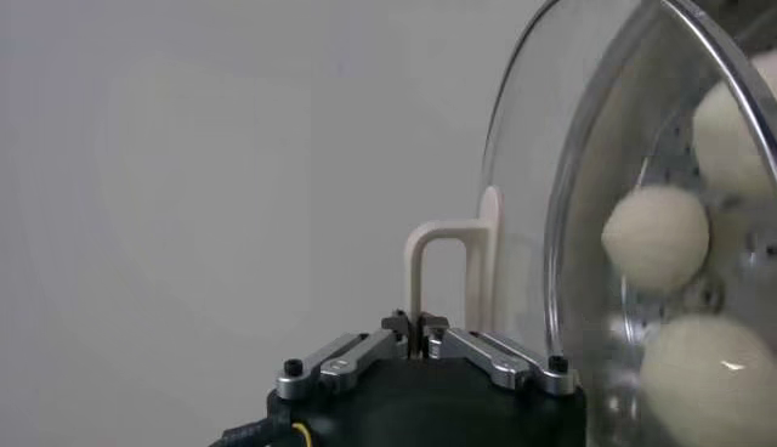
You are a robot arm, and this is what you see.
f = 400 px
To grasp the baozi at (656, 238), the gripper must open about 7 centimeters.
